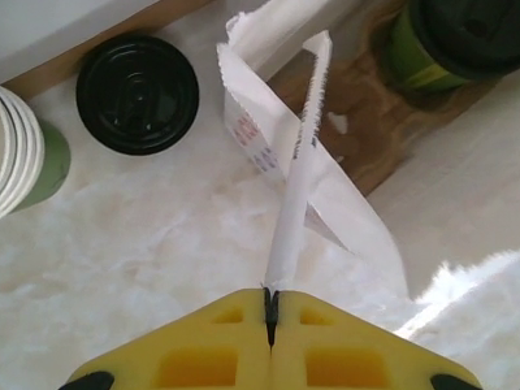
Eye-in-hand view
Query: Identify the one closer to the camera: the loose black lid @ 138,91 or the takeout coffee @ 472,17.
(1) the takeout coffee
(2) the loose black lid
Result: (1)
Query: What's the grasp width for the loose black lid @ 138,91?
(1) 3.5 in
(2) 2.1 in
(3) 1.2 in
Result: (1)
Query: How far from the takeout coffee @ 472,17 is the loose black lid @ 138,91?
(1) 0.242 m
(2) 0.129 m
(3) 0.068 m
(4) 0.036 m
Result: (1)
